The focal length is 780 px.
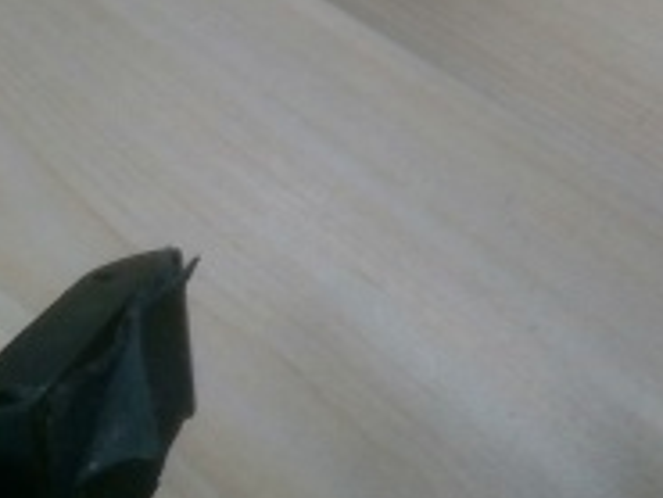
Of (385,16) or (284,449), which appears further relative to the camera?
(385,16)

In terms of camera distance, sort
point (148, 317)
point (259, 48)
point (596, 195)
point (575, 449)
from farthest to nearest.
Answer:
point (259, 48) > point (596, 195) > point (575, 449) > point (148, 317)

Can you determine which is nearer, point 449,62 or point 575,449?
point 575,449

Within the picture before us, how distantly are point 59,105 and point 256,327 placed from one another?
6.7 centimetres

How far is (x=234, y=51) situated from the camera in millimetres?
167

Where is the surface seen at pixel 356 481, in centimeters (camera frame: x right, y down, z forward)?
(0.4, 3.7, 12.4)

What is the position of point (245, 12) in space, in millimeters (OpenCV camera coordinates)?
(-18, -52, 172)

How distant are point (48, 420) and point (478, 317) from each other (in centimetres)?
8.4

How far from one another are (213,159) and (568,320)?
0.074m

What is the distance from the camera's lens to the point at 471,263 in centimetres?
13.9

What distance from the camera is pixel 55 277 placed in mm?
147

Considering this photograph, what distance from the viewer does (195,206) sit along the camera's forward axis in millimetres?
150

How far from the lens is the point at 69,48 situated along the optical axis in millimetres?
172

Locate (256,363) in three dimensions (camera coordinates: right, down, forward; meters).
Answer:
(-0.012, 0.019, 0.135)

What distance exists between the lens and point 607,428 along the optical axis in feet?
0.403

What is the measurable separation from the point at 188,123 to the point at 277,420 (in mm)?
64

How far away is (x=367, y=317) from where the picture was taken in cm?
13.6

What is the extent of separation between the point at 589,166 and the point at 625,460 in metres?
0.055

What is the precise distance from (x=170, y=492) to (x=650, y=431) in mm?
77

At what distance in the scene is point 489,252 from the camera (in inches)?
5.48

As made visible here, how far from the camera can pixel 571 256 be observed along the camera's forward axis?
0.137 m

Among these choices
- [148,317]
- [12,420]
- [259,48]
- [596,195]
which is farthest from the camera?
[259,48]

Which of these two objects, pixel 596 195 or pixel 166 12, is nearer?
pixel 596 195
